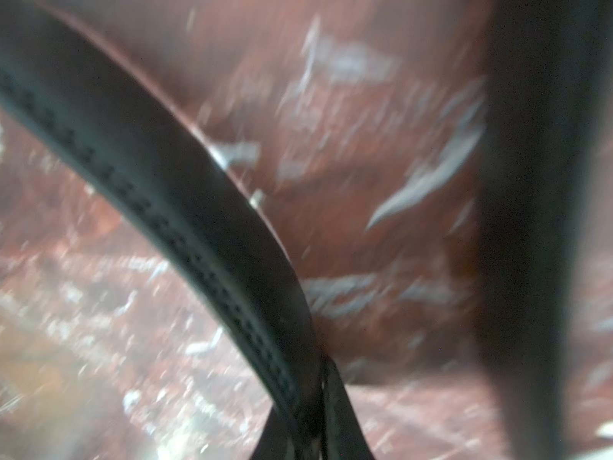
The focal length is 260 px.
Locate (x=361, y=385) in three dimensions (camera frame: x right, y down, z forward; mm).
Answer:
(20, 54, 96)

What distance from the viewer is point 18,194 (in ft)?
0.330

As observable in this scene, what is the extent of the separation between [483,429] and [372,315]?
0.187ft

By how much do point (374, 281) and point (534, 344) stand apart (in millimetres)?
50

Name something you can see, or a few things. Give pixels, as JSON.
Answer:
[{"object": "perforated strap", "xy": [171, 215]}]

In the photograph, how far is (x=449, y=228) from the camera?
7.1 centimetres

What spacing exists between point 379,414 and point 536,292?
0.220ft

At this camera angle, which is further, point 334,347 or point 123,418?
point 123,418

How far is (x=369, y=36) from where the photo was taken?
0.060m

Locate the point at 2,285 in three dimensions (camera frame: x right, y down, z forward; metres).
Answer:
(-0.141, 0.024, 0.122)

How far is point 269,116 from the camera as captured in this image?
2.80 inches

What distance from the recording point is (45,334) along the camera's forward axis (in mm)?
127

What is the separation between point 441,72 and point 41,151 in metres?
0.129

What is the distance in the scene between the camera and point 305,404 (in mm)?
69

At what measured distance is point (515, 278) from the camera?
72 mm

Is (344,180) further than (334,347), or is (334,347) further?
(334,347)

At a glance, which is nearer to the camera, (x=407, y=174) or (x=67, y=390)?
(x=407, y=174)

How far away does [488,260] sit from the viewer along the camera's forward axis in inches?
2.82
